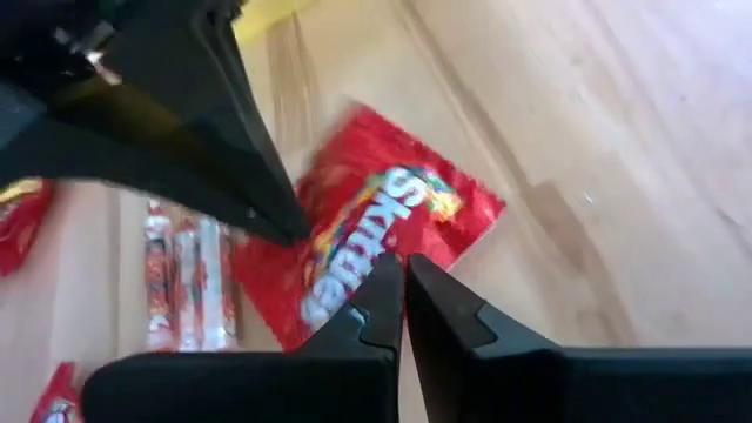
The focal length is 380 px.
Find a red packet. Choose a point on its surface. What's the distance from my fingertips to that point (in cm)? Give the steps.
Where the fingertips would meet: pixel (412, 275), depth: about 10.9 cm
Red packet: pixel (390, 200), depth: about 11.6 cm
Forward = object depth - fingertip depth = 11.6 - 10.9 = 0.7 cm
Right of the fingertips: about -0.6 cm
Down from the fingertips: about -2.2 cm
Straight-line distance = sqrt(forward^2 + right^2 + down^2) = sqrt(0.7^2 + (-0.6)^2 + (-2.2)^2) = 2.4 cm
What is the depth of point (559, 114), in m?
0.137
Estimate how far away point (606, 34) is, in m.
0.141
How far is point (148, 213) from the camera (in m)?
0.192
